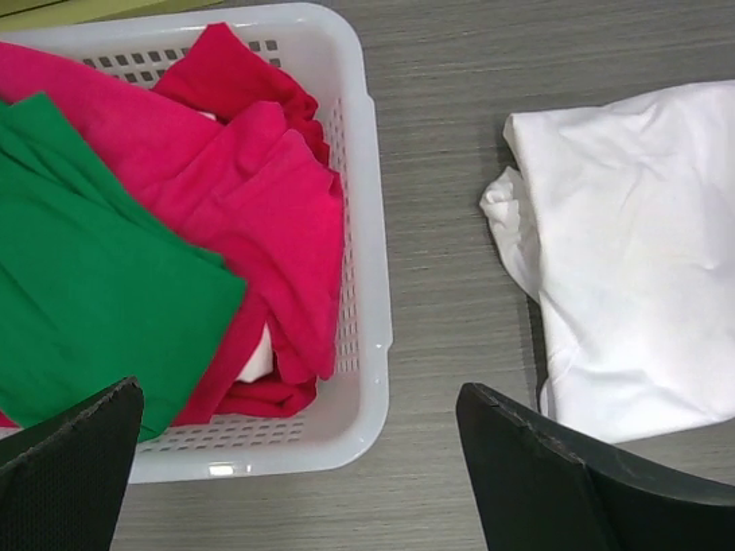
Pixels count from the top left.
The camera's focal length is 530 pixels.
Question: Given the gripper's current pointing direction, how far ahead of the fingertips is the white basket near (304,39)? [centimeters] Round it.
Answer: 25 cm

Question: Estimate how much forward motion is left before the fingertips draw level with the white cloth near (621,235). [centimeters] Round it.
Answer: 18 cm

Question: Estimate the camera's range to the green shirt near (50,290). [centimeters] Round it.
Answer: 29 cm

Question: how much to nudge the hand left or right for the white cloth near (621,235)
[centimeters] Round it.
Answer: right: 20 cm

